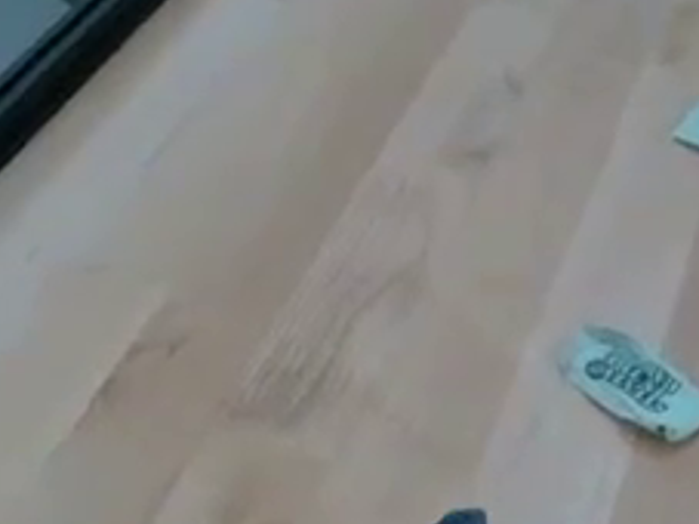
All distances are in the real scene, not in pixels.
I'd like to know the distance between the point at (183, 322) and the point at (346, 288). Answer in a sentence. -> That's roughly 62 mm.
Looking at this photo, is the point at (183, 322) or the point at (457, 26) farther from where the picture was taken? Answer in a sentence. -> The point at (457, 26) lies farther out.
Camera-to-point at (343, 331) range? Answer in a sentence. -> The point at (343, 331) sits about 370 mm away.
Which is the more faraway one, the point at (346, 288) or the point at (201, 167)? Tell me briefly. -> the point at (201, 167)
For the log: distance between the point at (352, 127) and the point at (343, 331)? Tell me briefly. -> Best guess: 119 mm.
